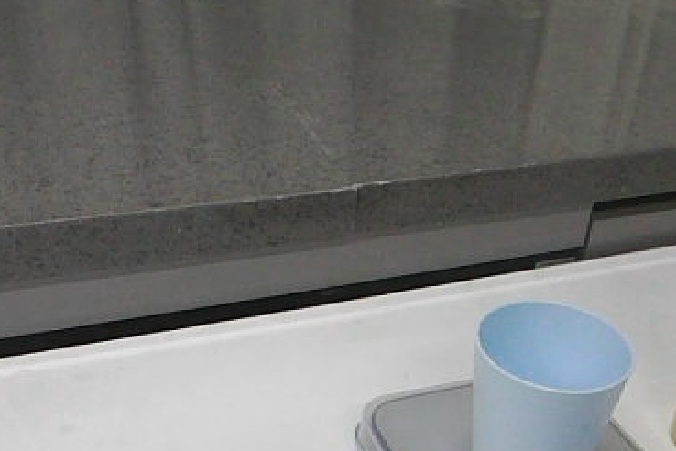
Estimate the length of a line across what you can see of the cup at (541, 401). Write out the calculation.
True size ≈ 6.5 cm
Edges: (474, 396), (612, 408)
Size in pixels = √((612 - 474)² + (408 - 396)²) = 139 px
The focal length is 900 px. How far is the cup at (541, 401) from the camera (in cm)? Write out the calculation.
Distance from the camera = focal length · true size / size in pixels = 900 · 6.5 / 139 = 42.1 cm
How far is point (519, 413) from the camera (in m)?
0.418
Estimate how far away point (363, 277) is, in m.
0.680
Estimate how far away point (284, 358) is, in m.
0.610
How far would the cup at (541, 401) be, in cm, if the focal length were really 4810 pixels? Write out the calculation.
Distance from the camera = focal length · true size / size in pixels = 4810 · 6.5 / 139 = 224.9 cm
